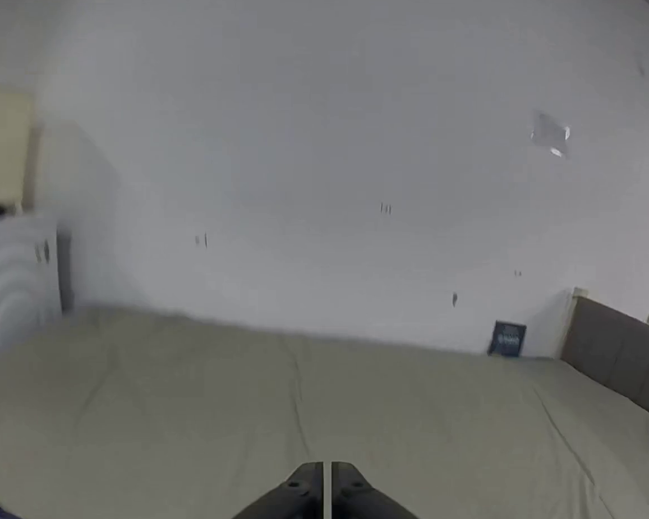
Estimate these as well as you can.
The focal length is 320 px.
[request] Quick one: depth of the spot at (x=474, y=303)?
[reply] That's 114 centimeters.
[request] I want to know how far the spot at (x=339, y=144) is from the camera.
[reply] Estimated at 114 centimeters.
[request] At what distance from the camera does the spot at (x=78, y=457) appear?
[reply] About 39 centimeters.
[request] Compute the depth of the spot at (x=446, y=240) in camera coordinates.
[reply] 114 centimeters or so.
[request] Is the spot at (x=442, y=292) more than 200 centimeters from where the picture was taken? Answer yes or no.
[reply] No.
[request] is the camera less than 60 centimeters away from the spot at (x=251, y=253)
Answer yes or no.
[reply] No.
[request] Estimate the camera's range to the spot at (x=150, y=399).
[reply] Maybe 63 centimeters.
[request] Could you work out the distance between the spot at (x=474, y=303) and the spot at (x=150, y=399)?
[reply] 114 centimeters or so.
